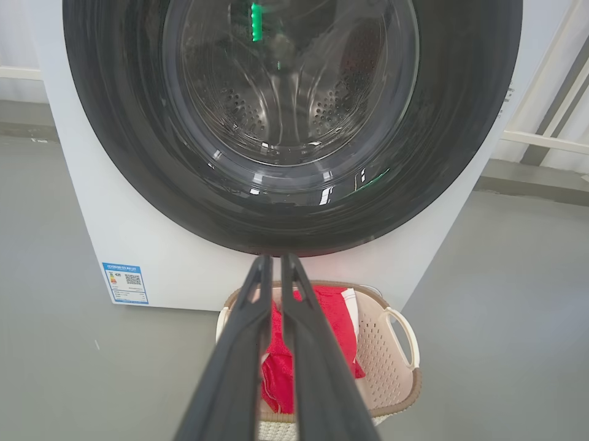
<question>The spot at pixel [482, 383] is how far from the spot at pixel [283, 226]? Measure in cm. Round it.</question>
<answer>58</answer>
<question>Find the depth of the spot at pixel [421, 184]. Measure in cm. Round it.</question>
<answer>43</answer>
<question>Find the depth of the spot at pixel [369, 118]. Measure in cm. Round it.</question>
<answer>41</answer>
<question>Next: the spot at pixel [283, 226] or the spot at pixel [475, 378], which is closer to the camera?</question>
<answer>spot at pixel [283, 226]</answer>
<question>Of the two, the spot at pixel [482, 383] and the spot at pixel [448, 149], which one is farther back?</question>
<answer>spot at pixel [482, 383]</answer>
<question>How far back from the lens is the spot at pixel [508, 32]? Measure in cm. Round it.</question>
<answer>32</answer>
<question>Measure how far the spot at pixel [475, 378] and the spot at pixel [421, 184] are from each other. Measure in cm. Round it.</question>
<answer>51</answer>
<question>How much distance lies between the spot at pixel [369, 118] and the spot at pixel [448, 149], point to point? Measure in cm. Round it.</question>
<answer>11</answer>
